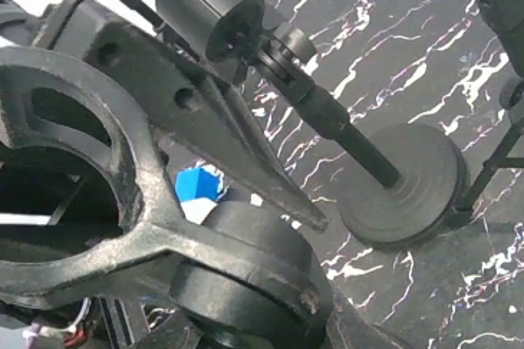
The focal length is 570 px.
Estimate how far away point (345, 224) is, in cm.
47.2
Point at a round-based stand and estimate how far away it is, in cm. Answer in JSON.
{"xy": [398, 217], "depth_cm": 44.0}
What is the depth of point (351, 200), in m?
0.474
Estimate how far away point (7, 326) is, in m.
0.593
